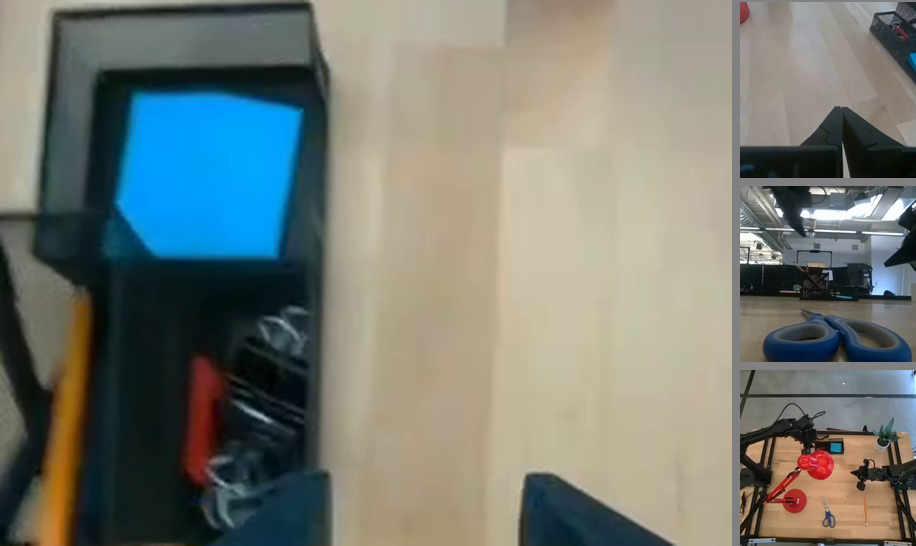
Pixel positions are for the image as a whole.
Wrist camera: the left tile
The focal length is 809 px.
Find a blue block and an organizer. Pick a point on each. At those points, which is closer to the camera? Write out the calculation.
Blue block: at (210, 170), depth ≈ 33.4 cm
Organizer: at (125, 339), depth ≈ 27.6 cm
Comparison: 27.6 < 33.4
Answer: organizer
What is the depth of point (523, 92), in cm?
34.6
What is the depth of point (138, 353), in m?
0.279
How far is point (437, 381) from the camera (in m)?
0.326
